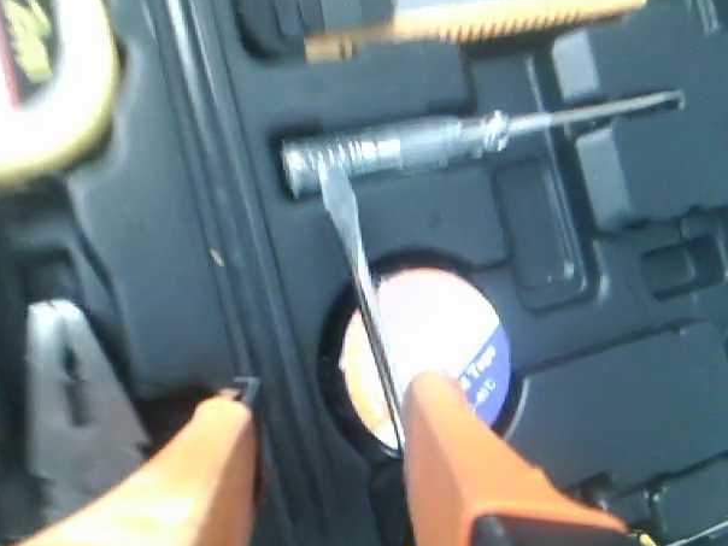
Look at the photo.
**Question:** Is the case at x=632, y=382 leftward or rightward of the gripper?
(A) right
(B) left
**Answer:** (A) right

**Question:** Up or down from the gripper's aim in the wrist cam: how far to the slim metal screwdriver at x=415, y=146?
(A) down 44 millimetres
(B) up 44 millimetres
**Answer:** (B) up 44 millimetres

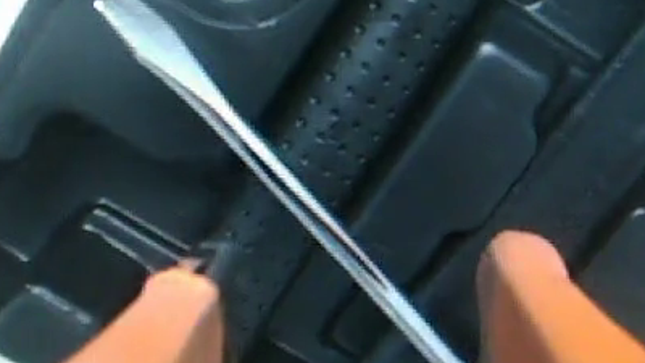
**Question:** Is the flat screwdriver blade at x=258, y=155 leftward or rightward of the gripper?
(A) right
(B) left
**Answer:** (B) left

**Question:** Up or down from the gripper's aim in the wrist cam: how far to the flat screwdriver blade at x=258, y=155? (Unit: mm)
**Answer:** Up 12 millimetres.

